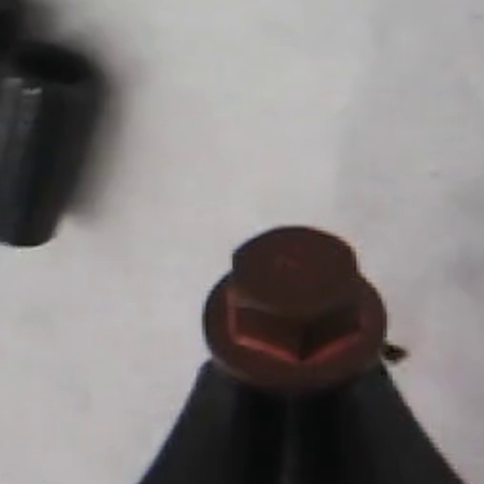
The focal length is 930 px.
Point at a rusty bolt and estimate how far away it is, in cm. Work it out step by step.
Location: (294, 319)
Endpoints: (217, 355), (360, 274)
Size in the image = √((360 − 217)² + (355 − 274)²) = 164 px
Physical size ≈ 1.6 cm
Distance = focal length × physical size ÷ size in the image = 930 × 1.6 ÷ 164 = 9.1 cm
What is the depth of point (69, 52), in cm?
16.2
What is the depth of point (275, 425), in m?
0.095
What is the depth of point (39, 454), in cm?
19.4
